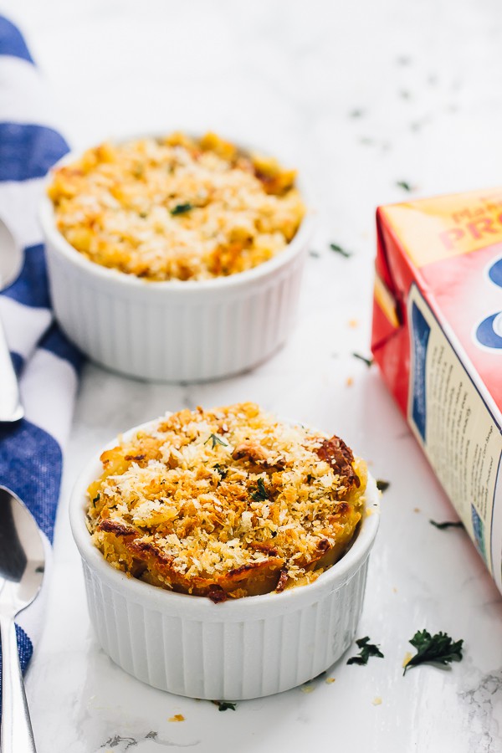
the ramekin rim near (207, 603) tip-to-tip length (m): 0.087
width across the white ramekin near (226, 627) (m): 0.088
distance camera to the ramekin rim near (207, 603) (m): 0.481
